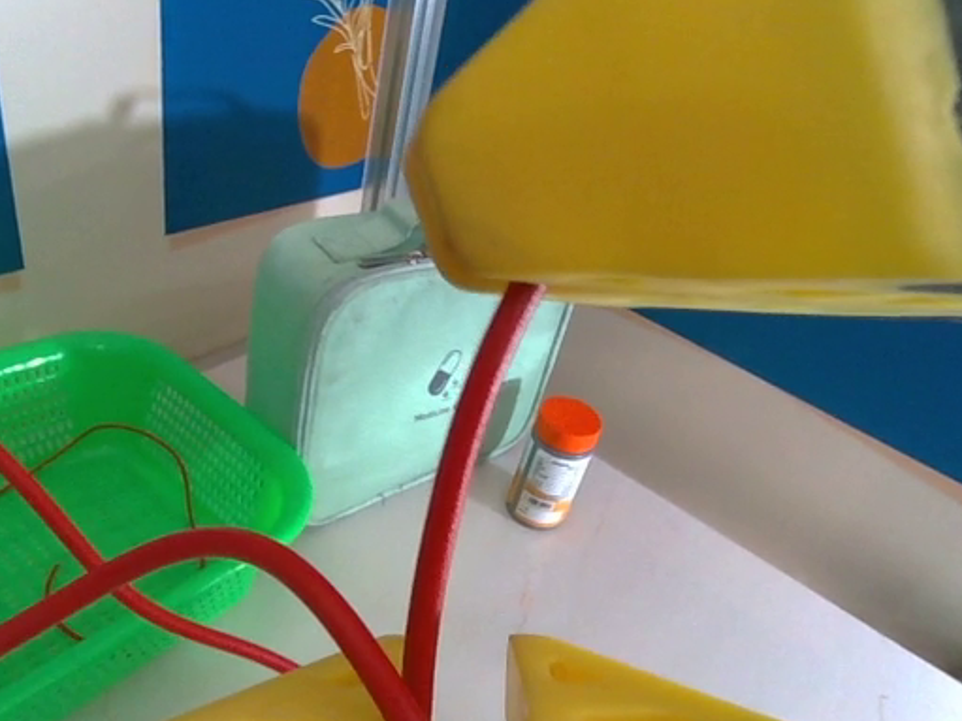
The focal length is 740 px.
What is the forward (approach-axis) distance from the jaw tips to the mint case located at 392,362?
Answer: Roughly 16.1 inches ahead of the tips.
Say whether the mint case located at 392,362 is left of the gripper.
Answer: Yep.
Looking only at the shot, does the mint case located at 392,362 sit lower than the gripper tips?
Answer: Nope.
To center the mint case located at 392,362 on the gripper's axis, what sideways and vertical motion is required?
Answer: Go 1.7 inches left and 5.1 inches down.
